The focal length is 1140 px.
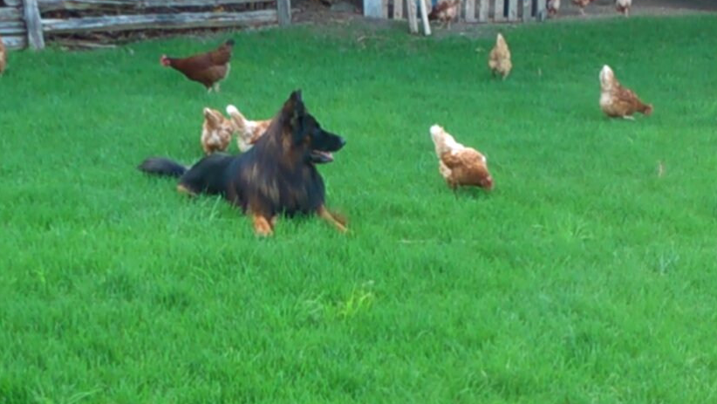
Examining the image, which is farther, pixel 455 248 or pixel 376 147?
pixel 376 147

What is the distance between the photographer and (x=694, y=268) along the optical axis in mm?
6846

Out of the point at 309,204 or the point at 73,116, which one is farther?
the point at 73,116

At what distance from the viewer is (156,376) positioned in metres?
5.20

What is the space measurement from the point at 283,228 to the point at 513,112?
4851mm

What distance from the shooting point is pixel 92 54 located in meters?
14.4

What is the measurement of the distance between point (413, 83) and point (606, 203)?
5.25m

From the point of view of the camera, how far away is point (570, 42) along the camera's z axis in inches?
619

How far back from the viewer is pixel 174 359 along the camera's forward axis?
5.40m

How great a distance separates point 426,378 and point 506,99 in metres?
7.30

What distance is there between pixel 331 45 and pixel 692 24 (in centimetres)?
572

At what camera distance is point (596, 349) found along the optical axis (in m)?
5.59

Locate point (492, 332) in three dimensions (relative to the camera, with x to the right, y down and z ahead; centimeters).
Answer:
(67, 66, 575)

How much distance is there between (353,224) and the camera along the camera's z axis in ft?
24.6

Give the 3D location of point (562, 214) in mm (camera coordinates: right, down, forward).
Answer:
(1397, 83, 7866)

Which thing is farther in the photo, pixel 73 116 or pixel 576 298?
pixel 73 116

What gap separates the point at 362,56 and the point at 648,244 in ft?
26.1

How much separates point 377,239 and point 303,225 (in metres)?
0.52

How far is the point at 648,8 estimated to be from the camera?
65.3 ft

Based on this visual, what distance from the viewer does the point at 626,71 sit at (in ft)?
45.8

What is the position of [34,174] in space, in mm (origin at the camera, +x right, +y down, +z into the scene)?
(-2519, -210, 8770)

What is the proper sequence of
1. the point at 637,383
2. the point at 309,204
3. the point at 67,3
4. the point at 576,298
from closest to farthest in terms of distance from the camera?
1. the point at 637,383
2. the point at 576,298
3. the point at 309,204
4. the point at 67,3

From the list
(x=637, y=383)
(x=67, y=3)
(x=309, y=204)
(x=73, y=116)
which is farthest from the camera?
(x=67, y=3)
